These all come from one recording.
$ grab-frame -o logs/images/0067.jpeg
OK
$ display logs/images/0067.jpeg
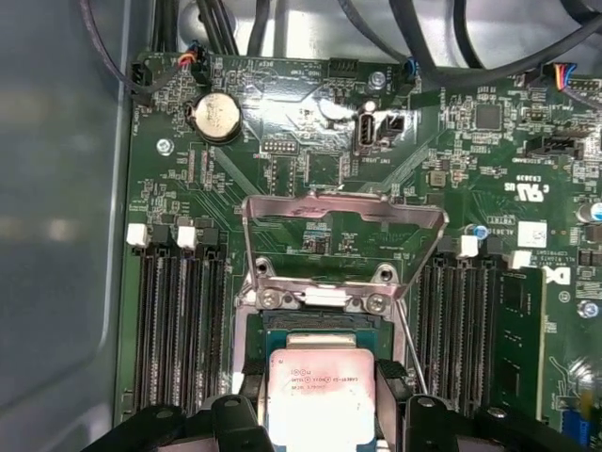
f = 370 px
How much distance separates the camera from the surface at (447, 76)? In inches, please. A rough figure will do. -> 6
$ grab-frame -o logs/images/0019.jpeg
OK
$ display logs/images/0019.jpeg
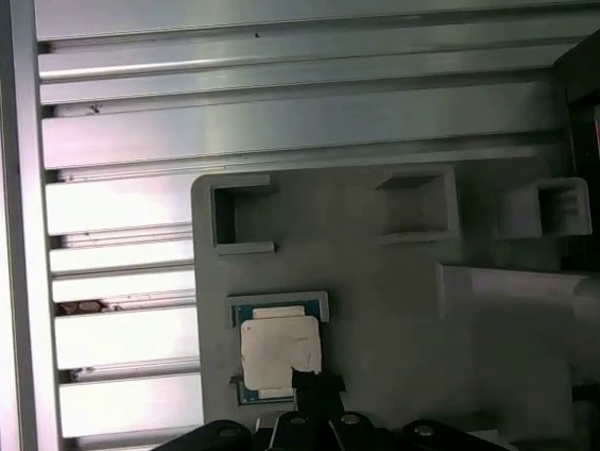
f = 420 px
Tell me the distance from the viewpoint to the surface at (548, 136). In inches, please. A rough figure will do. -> 10
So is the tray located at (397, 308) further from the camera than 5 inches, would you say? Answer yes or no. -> yes
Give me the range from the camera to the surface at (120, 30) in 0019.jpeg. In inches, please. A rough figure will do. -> 10
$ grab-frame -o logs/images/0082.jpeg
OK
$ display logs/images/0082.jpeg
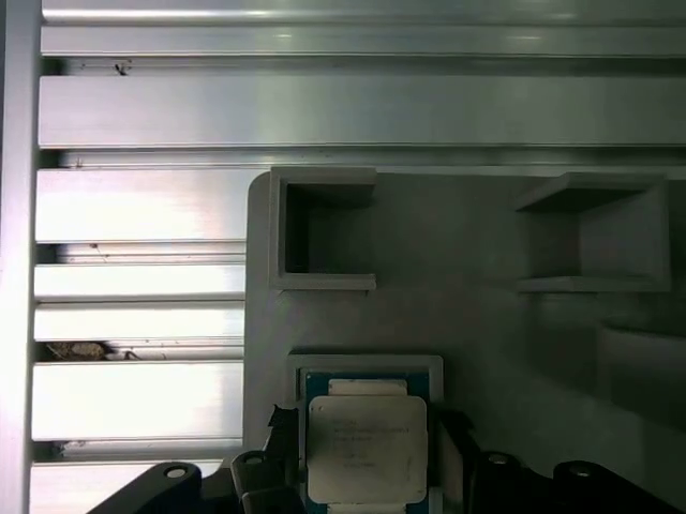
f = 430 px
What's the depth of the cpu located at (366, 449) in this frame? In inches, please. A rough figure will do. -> 6
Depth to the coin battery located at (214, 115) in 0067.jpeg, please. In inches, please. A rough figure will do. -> 6
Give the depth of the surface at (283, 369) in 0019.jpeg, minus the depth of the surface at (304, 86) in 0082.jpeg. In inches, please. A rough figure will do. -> 2
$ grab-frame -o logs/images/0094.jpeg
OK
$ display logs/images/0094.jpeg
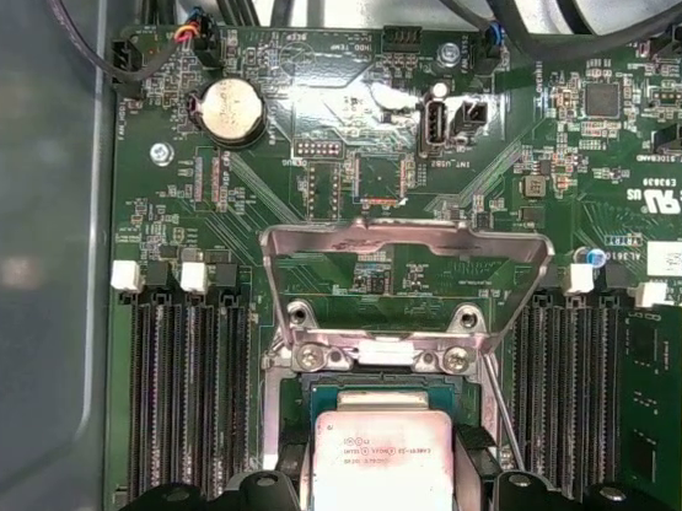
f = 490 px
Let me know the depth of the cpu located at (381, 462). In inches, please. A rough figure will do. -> 6
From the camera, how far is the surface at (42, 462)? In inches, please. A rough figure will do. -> 5
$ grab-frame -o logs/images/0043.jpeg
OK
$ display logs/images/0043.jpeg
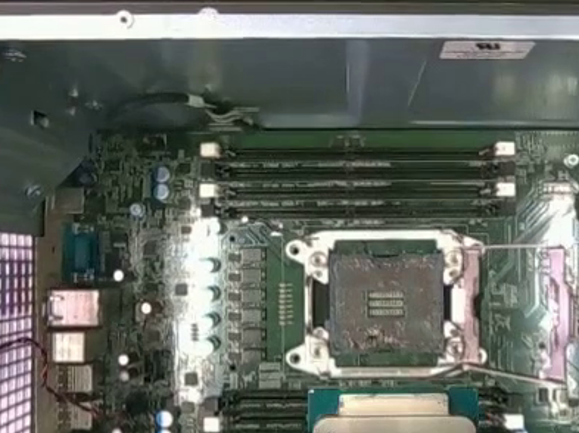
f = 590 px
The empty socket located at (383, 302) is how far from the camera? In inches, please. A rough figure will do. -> 12
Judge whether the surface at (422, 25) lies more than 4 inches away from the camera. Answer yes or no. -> yes
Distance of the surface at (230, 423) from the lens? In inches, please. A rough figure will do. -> 12
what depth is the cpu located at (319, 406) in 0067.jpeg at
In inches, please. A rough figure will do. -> 6
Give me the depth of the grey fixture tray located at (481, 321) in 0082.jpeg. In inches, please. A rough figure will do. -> 7
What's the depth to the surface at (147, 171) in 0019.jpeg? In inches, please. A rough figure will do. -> 10
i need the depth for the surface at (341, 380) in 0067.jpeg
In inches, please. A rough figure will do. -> 6
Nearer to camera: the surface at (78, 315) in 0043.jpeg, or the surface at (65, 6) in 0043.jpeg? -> surface at (65, 6) in 0043.jpeg
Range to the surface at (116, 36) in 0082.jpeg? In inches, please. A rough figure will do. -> 7
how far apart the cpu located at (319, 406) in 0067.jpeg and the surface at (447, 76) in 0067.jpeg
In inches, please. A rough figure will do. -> 6
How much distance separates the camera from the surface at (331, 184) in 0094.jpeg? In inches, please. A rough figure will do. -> 6
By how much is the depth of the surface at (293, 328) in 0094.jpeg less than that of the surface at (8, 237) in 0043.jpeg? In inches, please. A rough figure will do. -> 4
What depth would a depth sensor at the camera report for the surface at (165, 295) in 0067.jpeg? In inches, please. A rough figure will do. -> 7
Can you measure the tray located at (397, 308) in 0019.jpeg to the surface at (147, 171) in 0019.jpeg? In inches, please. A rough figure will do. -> 7
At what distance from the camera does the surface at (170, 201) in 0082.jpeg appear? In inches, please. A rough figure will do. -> 7
